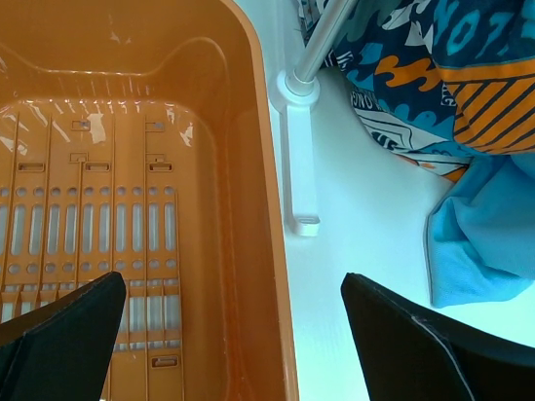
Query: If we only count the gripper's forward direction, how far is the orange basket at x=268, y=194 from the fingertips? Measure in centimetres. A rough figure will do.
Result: approximately 10 centimetres
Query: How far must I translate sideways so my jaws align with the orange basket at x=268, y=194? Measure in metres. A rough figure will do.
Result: right: 0.02 metres
